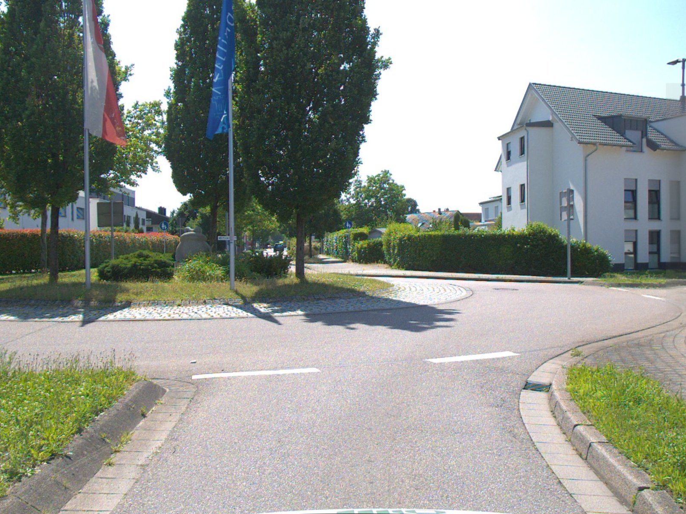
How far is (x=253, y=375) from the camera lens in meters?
8.16

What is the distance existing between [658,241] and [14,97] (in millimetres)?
35180

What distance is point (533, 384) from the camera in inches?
320

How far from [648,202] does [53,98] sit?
33105 millimetres

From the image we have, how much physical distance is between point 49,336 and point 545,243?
2676cm

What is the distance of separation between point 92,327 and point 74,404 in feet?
23.1

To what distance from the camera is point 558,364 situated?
363 inches

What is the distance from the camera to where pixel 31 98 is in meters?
18.4

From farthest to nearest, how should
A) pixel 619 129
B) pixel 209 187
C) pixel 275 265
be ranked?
pixel 619 129 > pixel 209 187 > pixel 275 265

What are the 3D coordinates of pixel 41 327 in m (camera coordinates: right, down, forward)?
(-5.44, 1.21, 12.59)

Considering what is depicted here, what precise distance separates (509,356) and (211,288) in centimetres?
967

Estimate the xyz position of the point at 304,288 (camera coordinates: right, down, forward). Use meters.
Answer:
(-0.99, 0.76, 17.79)

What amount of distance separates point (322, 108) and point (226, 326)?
759cm

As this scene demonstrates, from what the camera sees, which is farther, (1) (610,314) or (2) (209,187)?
(2) (209,187)

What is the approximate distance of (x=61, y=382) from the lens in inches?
268

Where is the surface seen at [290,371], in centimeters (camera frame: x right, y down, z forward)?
(-63, 133, 847)

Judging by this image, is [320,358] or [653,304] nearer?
[320,358]

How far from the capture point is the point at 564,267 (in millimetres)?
33699

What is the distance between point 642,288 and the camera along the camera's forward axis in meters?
23.3

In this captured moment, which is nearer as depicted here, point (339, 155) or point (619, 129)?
point (339, 155)

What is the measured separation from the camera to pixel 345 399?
700cm

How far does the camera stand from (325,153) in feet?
58.9

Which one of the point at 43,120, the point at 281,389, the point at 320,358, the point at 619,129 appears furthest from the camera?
the point at 619,129
